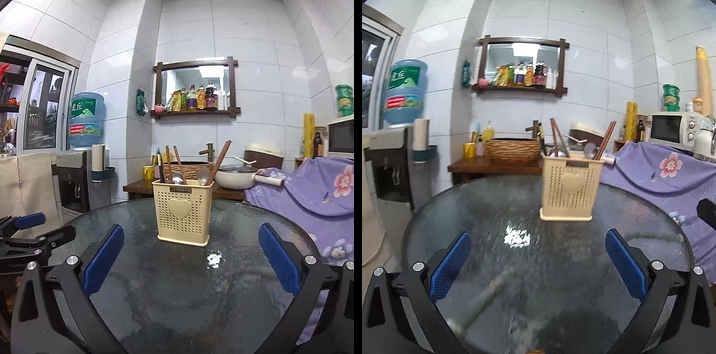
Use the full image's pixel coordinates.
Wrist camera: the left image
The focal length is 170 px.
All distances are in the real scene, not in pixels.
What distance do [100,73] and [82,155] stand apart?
777 mm

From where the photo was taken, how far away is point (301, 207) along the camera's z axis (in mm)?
645

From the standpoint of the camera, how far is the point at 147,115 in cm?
140.0

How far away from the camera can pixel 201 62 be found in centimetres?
122.6

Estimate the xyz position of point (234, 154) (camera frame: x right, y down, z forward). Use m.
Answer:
(0.474, -0.187, 1.328)

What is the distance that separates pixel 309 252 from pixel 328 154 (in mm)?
877

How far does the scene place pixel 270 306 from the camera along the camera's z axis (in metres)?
0.178

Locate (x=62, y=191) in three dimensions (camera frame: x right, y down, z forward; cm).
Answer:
(-86.3, 10.5, 103.9)

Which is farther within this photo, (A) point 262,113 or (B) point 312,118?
(A) point 262,113

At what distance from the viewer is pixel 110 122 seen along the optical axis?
115.7 cm

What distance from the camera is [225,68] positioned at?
1.227 m

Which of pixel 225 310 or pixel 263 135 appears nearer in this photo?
pixel 225 310

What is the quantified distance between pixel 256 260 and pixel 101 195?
1.086 meters

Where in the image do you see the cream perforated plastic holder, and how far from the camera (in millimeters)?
(183, 215), 394 millimeters

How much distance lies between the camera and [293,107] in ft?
3.617

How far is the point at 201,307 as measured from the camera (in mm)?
204

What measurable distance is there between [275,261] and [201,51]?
5.610ft

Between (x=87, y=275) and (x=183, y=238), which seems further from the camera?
(x=183, y=238)
